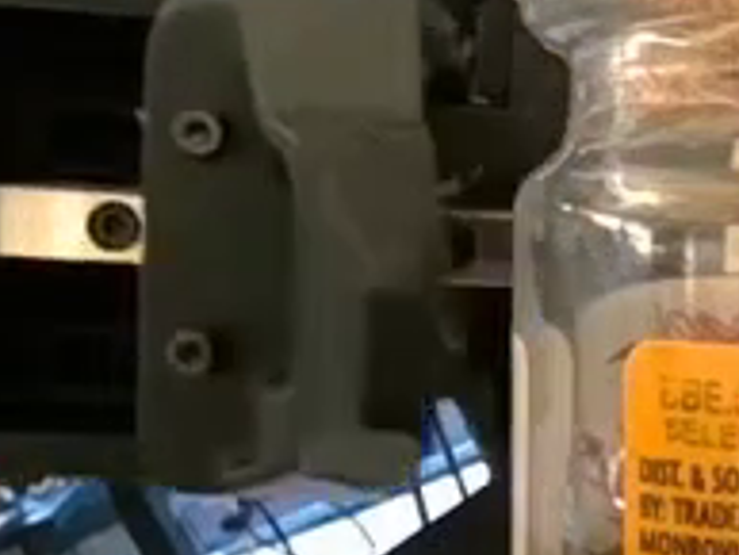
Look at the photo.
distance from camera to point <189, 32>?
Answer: 5.8 in from the camera.
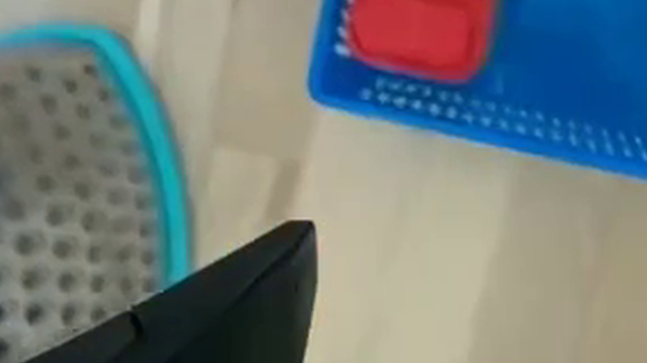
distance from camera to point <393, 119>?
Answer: 10.9 in from the camera.
